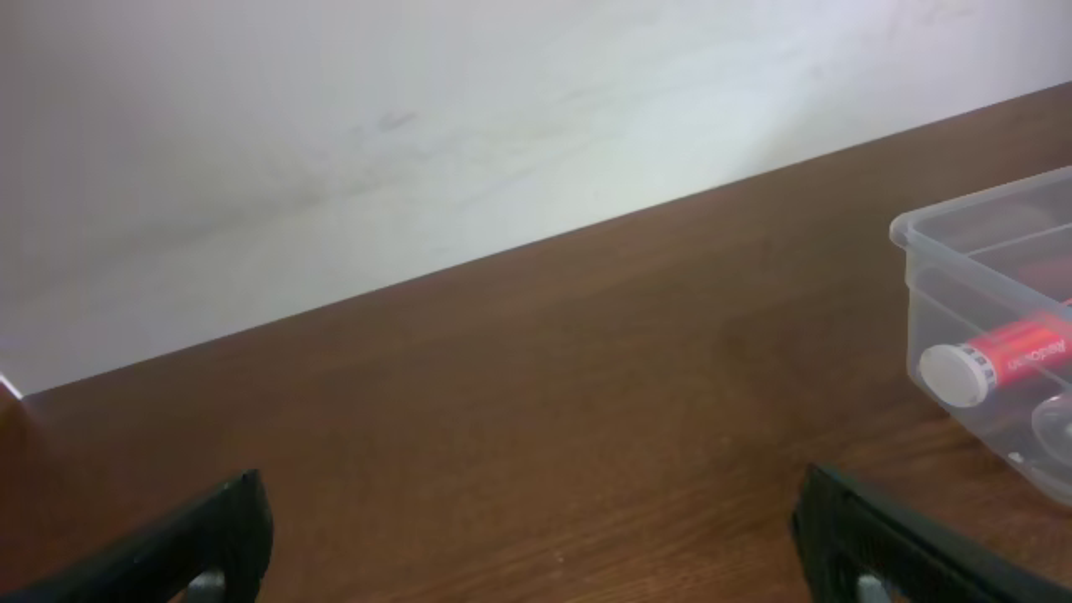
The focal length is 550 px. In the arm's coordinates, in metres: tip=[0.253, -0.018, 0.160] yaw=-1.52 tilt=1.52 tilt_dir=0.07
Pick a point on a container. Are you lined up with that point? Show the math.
Container: pixel (982, 226)
Where the gripper would land if lowered vertically: below the image
Gap right in the image ≈ 0.219 m
Gap up in the image ≈ 0.201 m
Image right, in the arm's axes = (cos(yaw), sin(yaw)) = (cos(-1.52), sin(-1.52)) = (0.051, -0.999)
Image up, in the arm's axes = (-sin(yaw), cos(yaw)) = (0.999, 0.051)
Move = gap right × image right + gap up × image up = 0.219 × (0.051, -0.999) + 0.201 × (0.999, 0.051) = (0.212, -0.209) m
Goal = tip + move = (0.253, -0.018) + (0.212, -0.209) = (0.465, -0.227) m
Length of the move = √(0.212² + (-0.209)²) = 0.298 m
Lined up (within 0.02 m)? 0.298 ≥ 0.02, so no
